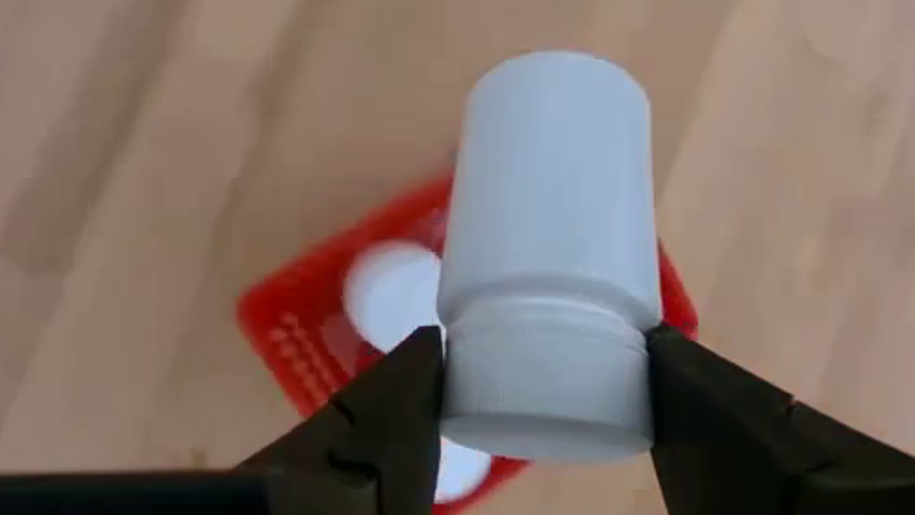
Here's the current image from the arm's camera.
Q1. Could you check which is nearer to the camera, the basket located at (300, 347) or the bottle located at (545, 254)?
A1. The bottle is closer.

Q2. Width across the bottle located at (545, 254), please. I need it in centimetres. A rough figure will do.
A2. roughly 4 cm

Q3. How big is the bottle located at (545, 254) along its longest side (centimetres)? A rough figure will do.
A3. Roughly 7 cm.

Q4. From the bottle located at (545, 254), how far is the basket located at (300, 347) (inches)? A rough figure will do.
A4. Estimated: 6 in.

